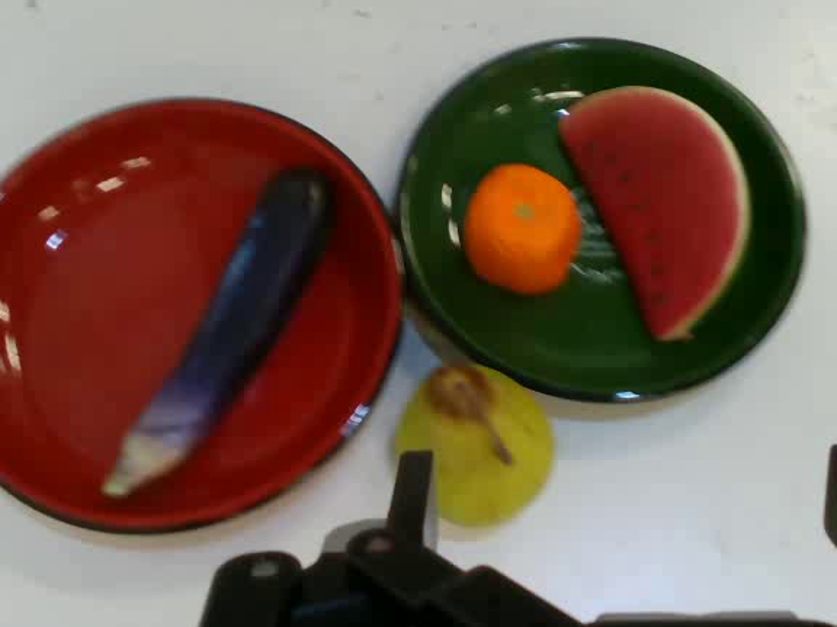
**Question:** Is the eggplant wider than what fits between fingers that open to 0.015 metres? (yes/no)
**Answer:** Yes.

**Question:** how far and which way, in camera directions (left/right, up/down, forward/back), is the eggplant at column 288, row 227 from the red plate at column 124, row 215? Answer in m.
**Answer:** Right by 0.102 metres / down by 0.011 metres / back by 0.041 metres.

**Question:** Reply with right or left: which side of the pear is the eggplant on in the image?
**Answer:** Left.

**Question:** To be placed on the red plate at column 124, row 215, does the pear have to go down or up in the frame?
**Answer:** Up.

